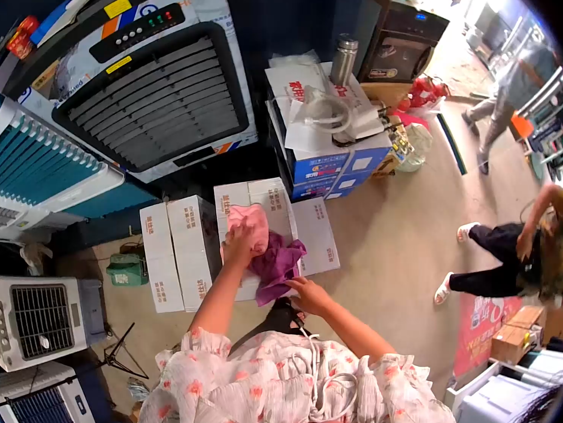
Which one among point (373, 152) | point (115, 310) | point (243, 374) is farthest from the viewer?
point (115, 310)

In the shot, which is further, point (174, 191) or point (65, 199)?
point (174, 191)

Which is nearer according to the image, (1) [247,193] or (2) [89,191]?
(1) [247,193]

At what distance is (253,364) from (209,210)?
0.637 m

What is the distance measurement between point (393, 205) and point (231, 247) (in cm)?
118.8

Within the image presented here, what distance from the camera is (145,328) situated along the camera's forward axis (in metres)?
1.305

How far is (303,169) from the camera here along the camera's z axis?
0.807 metres

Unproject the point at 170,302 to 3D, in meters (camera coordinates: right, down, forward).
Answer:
(-0.344, 0.284, 0.630)

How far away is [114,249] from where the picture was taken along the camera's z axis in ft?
4.367

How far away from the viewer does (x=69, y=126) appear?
1.446 feet

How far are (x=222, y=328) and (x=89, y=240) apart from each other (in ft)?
5.597

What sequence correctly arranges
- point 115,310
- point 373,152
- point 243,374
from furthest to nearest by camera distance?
point 115,310
point 373,152
point 243,374

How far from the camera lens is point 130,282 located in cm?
119.7

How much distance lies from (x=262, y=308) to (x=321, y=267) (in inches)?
15.20

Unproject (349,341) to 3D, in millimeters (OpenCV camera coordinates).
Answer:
(141, 245, 388)

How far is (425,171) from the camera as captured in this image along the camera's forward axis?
1.425 metres

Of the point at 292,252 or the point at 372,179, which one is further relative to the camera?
the point at 372,179

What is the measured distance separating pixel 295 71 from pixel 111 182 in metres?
0.942

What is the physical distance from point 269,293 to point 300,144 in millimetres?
461

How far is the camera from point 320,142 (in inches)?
28.34

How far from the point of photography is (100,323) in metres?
1.132

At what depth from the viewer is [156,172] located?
3.042 feet

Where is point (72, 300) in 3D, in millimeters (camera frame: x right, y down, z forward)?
(-1230, 516, 888)
